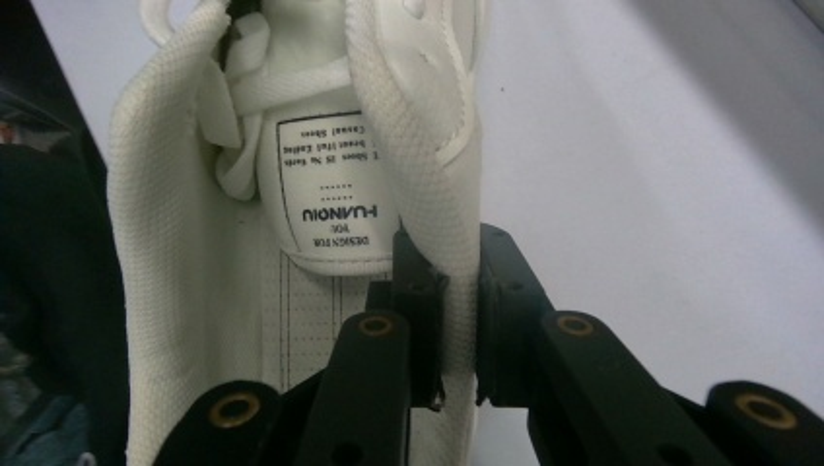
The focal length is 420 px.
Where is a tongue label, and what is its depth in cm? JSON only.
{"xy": [341, 212], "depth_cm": 12.1}
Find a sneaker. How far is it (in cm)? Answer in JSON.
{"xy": [296, 134], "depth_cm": 13.0}
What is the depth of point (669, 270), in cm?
15.4
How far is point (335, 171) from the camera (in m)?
0.124
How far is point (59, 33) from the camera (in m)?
0.210
